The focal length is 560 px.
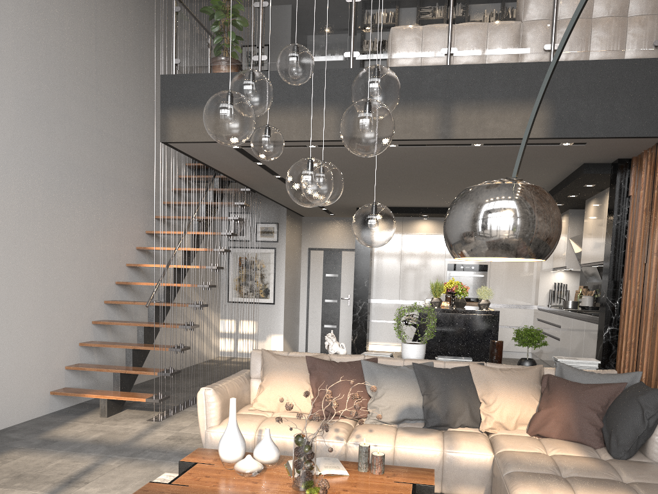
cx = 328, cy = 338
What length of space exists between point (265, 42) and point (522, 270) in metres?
5.84

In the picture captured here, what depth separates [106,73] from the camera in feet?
20.8

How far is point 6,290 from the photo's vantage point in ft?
16.4

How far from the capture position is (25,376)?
17.4ft

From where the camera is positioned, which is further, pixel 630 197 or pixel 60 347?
pixel 60 347

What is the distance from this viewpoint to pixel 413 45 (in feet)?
15.8

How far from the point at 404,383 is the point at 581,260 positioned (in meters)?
4.16

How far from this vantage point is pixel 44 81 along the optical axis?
211 inches

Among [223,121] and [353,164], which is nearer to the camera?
[223,121]

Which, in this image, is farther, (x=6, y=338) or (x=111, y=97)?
(x=111, y=97)

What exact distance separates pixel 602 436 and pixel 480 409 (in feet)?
2.68

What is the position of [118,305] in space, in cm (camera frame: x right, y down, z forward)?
(-255, -40, 682)

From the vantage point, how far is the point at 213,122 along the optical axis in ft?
8.10

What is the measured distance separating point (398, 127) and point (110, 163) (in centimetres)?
354

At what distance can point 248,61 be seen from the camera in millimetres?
5072

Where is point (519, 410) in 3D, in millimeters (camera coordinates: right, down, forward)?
(1375, 515, 4059)

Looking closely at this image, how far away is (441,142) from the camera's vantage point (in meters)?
4.87

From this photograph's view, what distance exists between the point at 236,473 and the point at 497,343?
2.64 m

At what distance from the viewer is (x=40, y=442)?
4684 millimetres

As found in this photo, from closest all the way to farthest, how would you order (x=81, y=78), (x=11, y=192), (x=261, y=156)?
(x=261, y=156) < (x=11, y=192) < (x=81, y=78)

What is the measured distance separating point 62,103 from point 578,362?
5.44 meters

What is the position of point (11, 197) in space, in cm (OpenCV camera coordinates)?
(-283, -125, 501)

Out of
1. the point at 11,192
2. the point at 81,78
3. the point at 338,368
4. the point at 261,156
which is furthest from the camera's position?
the point at 81,78
